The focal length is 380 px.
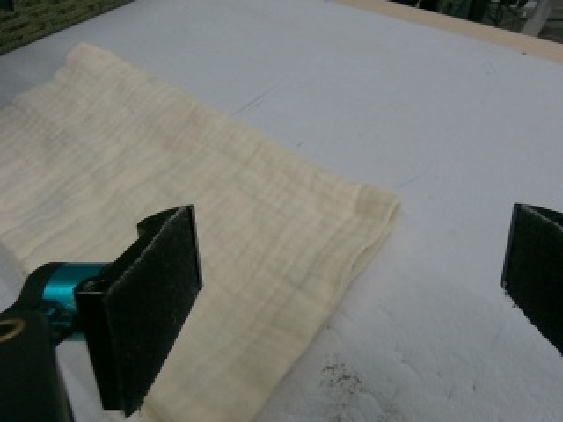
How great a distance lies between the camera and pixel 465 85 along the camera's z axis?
0.874ft

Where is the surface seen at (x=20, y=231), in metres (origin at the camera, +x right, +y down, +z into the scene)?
(-0.145, 0.011, 0.224)

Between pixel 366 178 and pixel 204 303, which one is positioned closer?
pixel 204 303

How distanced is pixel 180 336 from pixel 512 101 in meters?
0.254

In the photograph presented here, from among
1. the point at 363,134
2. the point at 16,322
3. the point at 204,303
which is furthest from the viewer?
the point at 363,134

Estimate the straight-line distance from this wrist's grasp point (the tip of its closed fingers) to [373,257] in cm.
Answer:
7.9

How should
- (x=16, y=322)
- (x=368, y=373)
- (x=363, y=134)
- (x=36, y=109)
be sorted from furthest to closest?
(x=36, y=109) > (x=363, y=134) > (x=368, y=373) > (x=16, y=322)

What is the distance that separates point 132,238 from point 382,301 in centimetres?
13.4

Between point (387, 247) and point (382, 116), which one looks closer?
point (387, 247)

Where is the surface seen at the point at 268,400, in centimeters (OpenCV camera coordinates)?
(-0.5, 7.3, 14.8)

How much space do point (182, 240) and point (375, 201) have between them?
13.4 cm

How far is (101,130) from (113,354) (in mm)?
247

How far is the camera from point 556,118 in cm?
23.3

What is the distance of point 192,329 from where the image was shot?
0.172 metres

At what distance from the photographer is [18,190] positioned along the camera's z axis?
246 mm

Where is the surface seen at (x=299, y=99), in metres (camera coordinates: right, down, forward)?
(0.014, -0.081, 0.277)

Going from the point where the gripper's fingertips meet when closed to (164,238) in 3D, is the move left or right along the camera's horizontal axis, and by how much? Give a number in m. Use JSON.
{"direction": "left", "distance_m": 0.043}

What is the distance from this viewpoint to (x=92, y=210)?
8.97 inches

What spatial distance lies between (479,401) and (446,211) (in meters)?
0.093

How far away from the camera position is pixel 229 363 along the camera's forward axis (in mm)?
160

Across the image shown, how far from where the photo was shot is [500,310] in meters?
0.158

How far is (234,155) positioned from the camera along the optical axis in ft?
0.801

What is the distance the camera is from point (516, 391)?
13.8cm

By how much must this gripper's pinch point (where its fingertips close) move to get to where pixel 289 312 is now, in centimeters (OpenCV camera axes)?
(-1.4, 3.9, 6.0)

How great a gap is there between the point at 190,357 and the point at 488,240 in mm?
149

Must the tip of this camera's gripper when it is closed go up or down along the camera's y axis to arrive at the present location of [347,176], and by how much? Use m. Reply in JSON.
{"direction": "up", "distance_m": 0.026}

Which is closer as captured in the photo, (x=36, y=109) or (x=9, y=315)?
(x=9, y=315)
